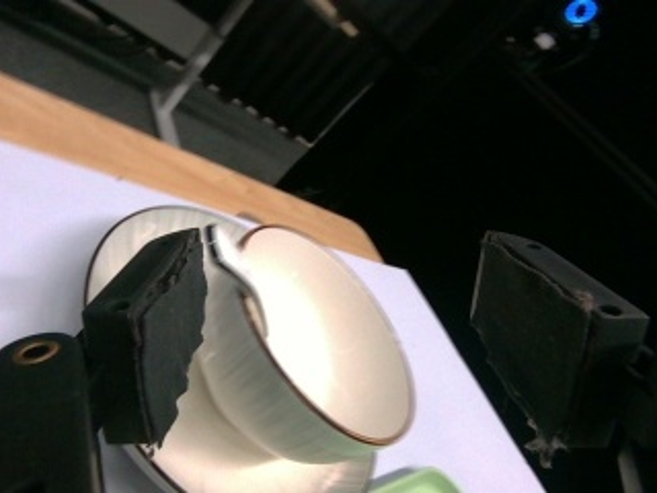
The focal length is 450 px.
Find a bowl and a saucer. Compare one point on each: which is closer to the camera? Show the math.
Bowl: pixel (304, 364), depth ≈ 23.5 cm
Saucer: pixel (208, 459), depth ≈ 18.6 cm
Compare the depths: 18.6 < 23.5
Closer to the camera: saucer
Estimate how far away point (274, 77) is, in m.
2.272
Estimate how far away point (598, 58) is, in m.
1.163
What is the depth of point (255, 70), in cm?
221.7
